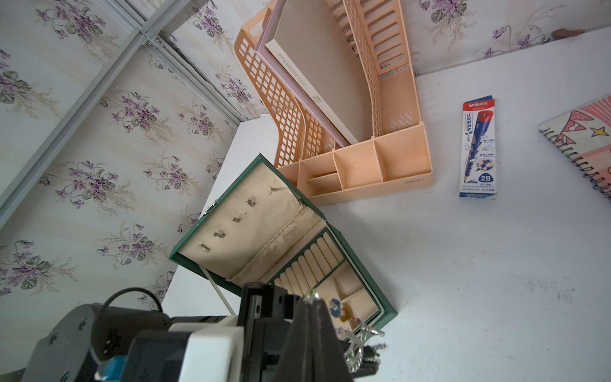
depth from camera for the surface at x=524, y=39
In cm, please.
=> 43.2 centimetres
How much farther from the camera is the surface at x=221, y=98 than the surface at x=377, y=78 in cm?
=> 29.0 centimetres
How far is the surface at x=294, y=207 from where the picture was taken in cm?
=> 40.1 centimetres
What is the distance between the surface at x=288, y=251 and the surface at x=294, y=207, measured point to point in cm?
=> 8.3 centimetres
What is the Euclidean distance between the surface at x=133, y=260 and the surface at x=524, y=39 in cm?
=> 110.4 centimetres
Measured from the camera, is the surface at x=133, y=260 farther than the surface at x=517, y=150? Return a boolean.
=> True
